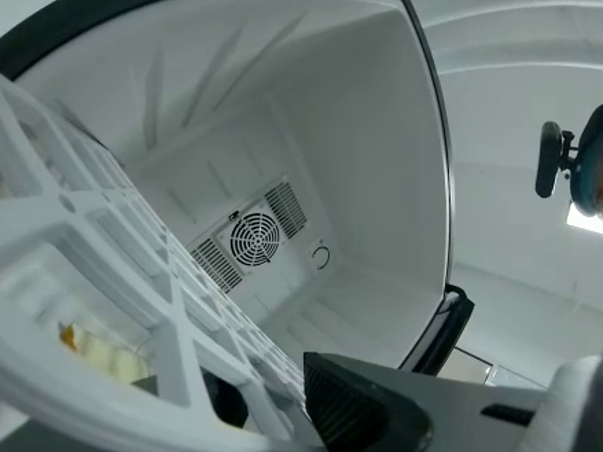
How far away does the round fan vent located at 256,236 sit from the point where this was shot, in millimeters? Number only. 308
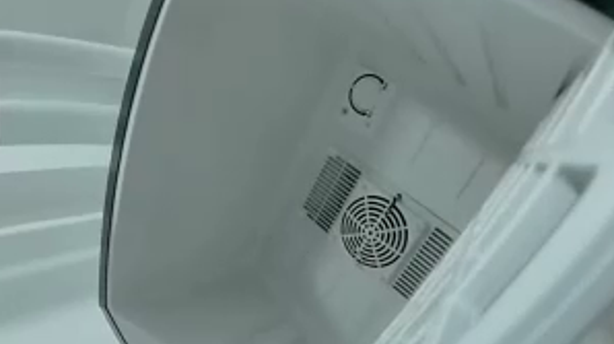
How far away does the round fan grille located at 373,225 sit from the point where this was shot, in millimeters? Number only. 341
